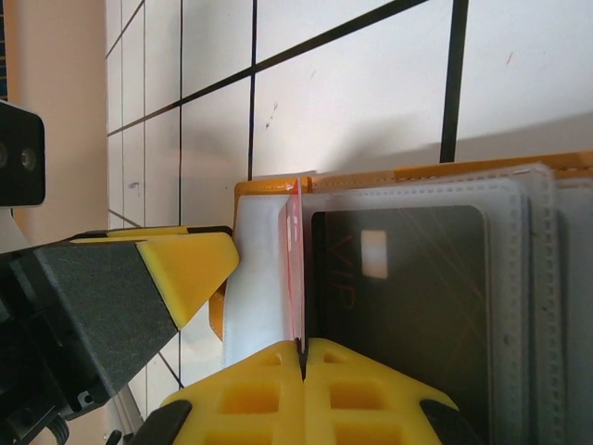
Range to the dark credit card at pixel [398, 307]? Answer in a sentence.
Along the camera's viewing axis, the dark credit card at pixel [398, 307] is 91 mm out.
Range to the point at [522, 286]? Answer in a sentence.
Along the camera's viewing axis, the point at [522, 286] is 67 mm out.
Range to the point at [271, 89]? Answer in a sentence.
Along the camera's viewing axis, the point at [271, 89] is 151 mm out.
